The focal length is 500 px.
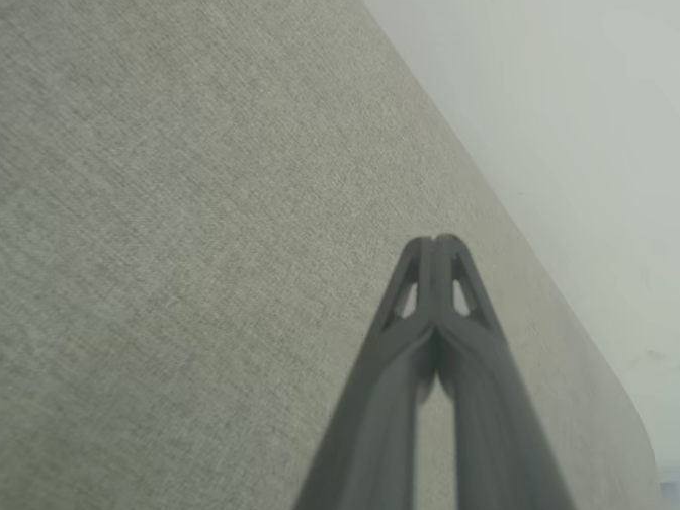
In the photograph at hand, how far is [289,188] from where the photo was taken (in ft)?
0.774

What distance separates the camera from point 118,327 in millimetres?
168

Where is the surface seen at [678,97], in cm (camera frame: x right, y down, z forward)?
(40.1, -18.8, 51.0)

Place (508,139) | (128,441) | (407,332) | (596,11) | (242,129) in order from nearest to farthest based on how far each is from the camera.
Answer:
(407,332) → (128,441) → (242,129) → (596,11) → (508,139)

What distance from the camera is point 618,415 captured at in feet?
1.696

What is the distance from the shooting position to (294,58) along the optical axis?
273mm

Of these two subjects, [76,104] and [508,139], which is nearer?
[76,104]

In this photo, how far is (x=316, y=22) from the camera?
1.007 feet

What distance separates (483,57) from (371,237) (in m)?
0.396

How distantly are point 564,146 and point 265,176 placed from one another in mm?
503

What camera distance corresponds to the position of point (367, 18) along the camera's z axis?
37.9cm

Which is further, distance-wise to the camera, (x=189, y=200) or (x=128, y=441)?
(x=189, y=200)

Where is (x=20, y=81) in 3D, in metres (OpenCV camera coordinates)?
(-0.094, -0.053, 0.167)

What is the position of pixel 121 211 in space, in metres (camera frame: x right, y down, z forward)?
(-0.068, -0.014, 0.178)

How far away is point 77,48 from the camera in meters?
0.183

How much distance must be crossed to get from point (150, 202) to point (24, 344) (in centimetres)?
5.7

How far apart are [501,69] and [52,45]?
50.0 centimetres

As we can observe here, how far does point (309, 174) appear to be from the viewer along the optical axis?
9.80 inches

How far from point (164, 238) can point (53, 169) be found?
38 millimetres

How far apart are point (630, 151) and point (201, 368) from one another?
0.597m

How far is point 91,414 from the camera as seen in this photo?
15.8 cm

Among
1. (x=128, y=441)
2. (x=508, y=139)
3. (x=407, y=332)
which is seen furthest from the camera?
(x=508, y=139)

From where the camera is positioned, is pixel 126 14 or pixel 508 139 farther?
pixel 508 139
